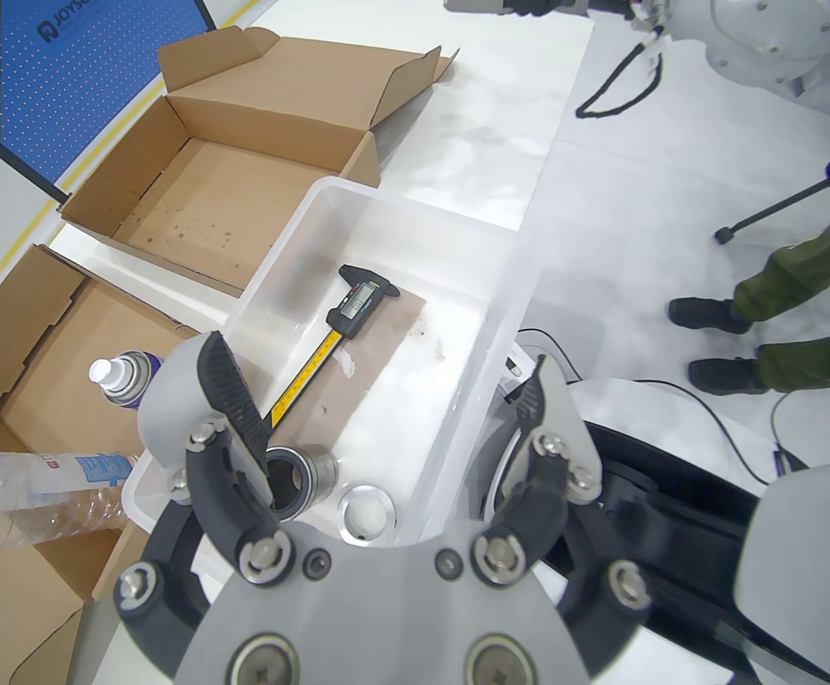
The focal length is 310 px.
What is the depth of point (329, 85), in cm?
39.7
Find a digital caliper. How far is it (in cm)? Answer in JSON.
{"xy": [352, 305], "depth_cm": 31.5}
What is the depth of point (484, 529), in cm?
6.4
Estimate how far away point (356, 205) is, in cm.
27.7
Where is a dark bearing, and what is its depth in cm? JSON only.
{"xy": [306, 471], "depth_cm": 21.4}
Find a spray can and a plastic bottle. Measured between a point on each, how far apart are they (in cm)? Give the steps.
Spray can: pixel (120, 379), depth ≈ 21.0 cm
Plastic bottle: pixel (58, 488), depth ≈ 20.1 cm
Offset in the image plane ≈ 9.1 cm
Depth offset = 21.0 - 20.1 = 0.9 cm
Distance = √(offset in the image plane² + depth offset²) = √(9.1² + 0.9²) = 9.1 cm
